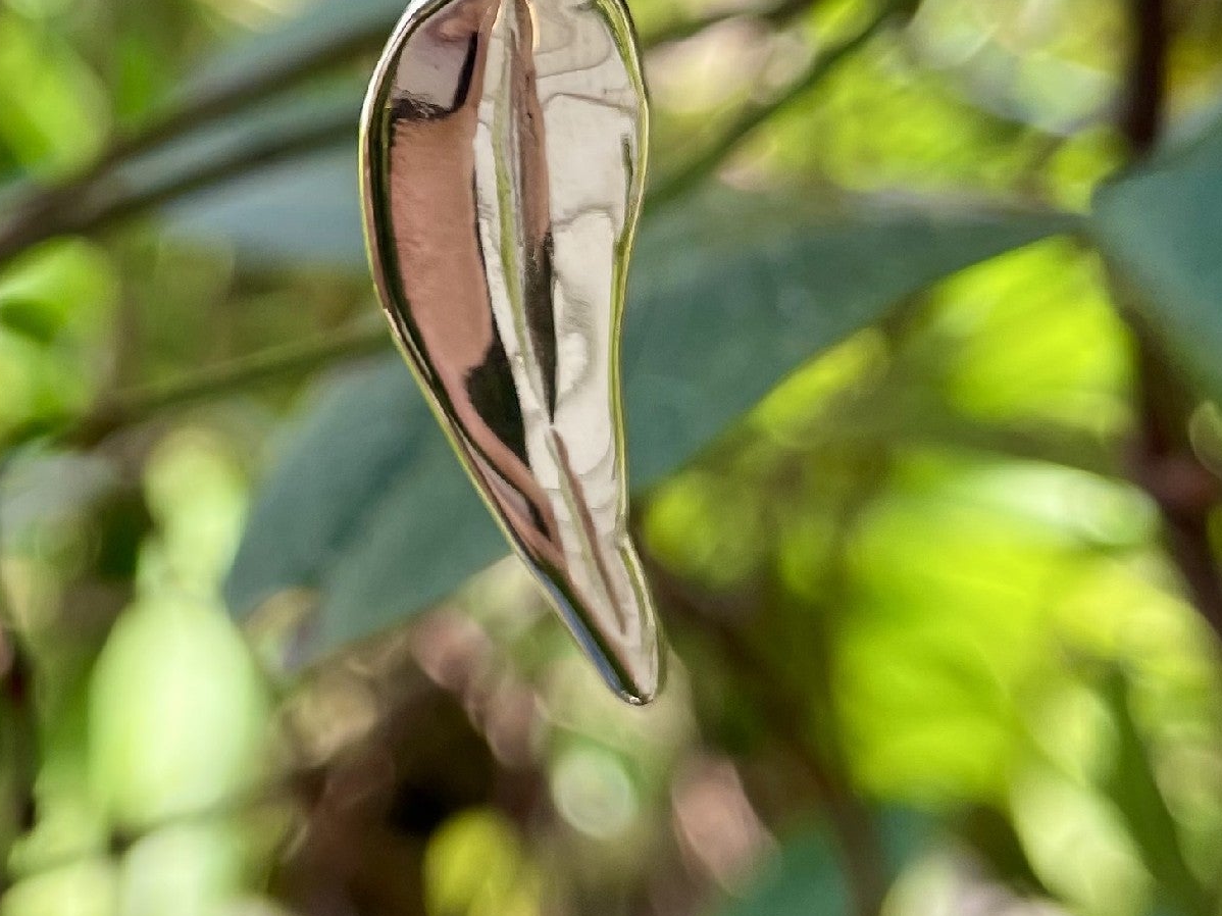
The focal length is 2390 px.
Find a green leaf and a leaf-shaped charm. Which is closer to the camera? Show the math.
Green leaf: at (680, 395), depth ≈ 14.2 cm
Leaf-shaped charm: at (523, 203), depth ≈ 10.0 cm
Compare the depths: 10.0 < 14.2
Closer to the camera: leaf-shaped charm
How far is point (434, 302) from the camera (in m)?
0.10
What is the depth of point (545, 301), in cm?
10.0
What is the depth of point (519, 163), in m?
0.10
